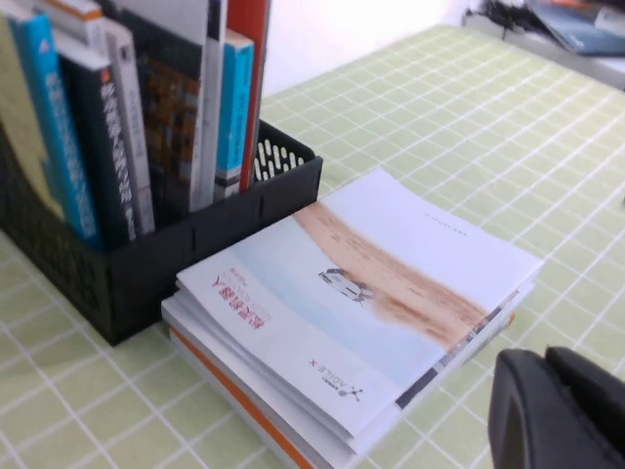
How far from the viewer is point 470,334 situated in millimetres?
494

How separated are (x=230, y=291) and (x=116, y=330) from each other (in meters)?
0.10

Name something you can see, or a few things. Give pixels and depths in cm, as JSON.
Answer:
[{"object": "holder", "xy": [145, 269], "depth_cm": 47.4}]

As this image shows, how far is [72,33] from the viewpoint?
0.40 metres

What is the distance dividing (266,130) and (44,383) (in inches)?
12.51

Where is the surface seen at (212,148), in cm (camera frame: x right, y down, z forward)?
(-8.2, -7.4, 47.9)

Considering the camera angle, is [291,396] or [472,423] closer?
[291,396]

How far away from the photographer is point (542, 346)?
0.56m

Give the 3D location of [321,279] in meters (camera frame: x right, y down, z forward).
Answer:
(0.007, 0.036, 0.524)

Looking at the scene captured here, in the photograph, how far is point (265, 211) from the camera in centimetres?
55.6

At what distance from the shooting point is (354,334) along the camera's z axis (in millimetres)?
479

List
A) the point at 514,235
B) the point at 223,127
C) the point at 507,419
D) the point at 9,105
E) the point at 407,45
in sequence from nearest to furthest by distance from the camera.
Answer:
the point at 507,419
the point at 9,105
the point at 223,127
the point at 514,235
the point at 407,45

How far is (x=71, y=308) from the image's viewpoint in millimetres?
533

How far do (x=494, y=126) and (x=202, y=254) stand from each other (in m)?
0.52

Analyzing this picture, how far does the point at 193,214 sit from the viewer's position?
19.10 inches

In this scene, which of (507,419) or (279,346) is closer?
(507,419)

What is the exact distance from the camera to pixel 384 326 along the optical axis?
0.49 metres

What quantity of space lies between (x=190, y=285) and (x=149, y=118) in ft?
0.46
